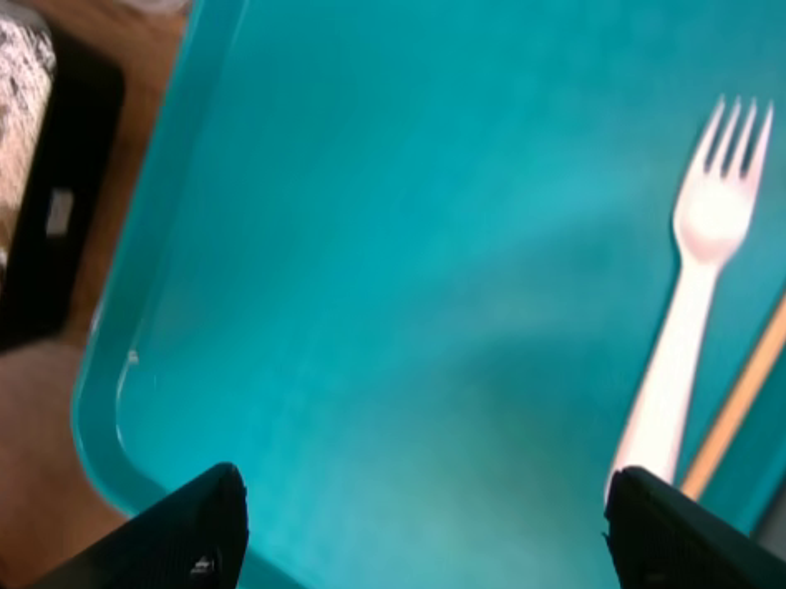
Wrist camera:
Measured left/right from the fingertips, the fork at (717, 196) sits 104 millimetres to the right.
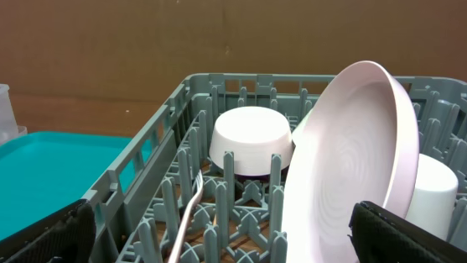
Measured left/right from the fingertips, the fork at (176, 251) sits 43 millimetres to the left.
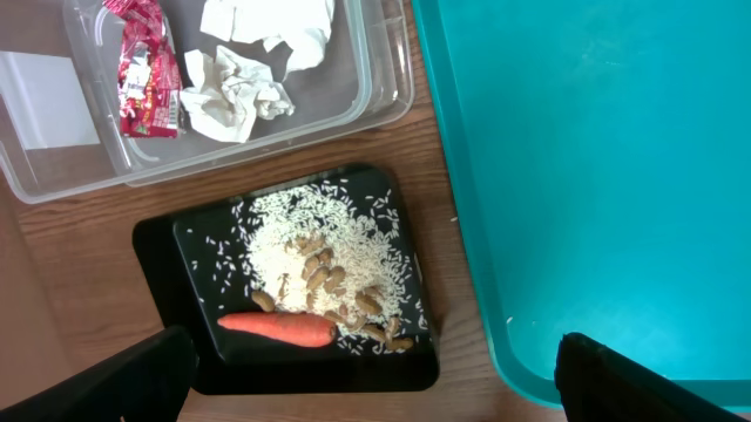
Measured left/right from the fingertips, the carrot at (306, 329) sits 63 millimetres to the left.
